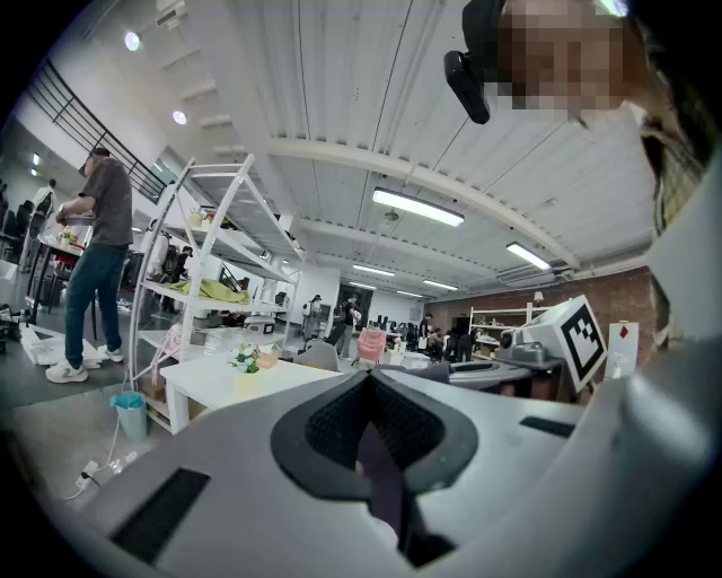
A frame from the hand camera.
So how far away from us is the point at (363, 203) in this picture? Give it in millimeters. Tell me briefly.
The camera sees the point at (363, 203) at a depth of 2655 millimeters.

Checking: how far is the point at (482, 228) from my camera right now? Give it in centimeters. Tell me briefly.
In camera coordinates, the point at (482, 228) has a depth of 246.3 centimeters.

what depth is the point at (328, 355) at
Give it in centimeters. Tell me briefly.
From the lens, the point at (328, 355) is about 162.8 centimeters away.

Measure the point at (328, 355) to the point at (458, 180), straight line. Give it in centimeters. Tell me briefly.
The 3D distance between the point at (328, 355) and the point at (458, 180) comes to 250.1 centimeters.

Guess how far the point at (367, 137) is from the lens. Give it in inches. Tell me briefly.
The camera sees the point at (367, 137) at a depth of 57.5 inches.

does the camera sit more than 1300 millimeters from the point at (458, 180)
yes

